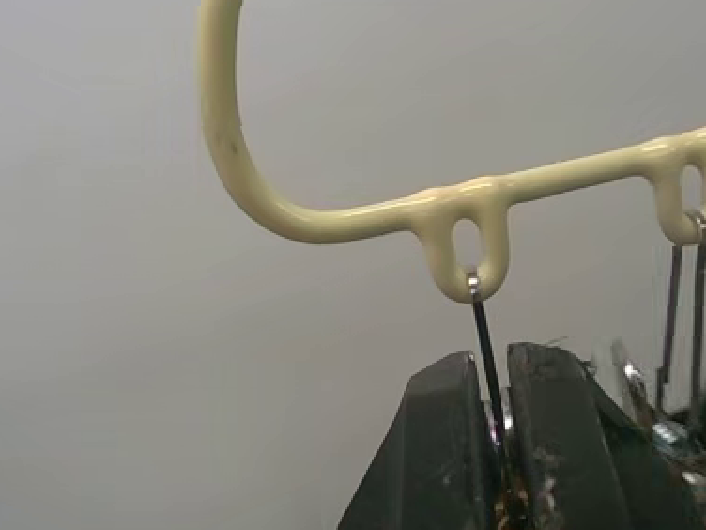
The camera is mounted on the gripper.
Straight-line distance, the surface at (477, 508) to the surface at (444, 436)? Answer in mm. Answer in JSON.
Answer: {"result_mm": 11}
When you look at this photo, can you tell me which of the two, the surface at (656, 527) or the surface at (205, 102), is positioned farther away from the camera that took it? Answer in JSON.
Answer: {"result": "surface at (205, 102)"}
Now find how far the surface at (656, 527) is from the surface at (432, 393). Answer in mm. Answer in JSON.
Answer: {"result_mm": 33}
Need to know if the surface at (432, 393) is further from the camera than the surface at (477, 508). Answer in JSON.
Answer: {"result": true}
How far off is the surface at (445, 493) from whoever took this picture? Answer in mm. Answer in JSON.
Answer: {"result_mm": 69}
